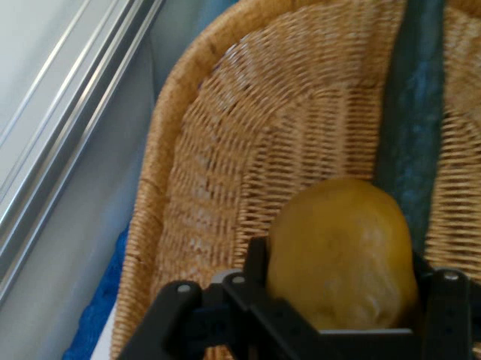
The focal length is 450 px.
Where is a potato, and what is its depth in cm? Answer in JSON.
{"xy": [342, 251], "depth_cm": 14.3}
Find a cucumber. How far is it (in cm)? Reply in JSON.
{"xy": [409, 112], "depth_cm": 25.7}
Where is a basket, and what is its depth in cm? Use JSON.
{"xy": [226, 150], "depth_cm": 32.8}
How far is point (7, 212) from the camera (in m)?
0.386
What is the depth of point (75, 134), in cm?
45.1
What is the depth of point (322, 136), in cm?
33.5
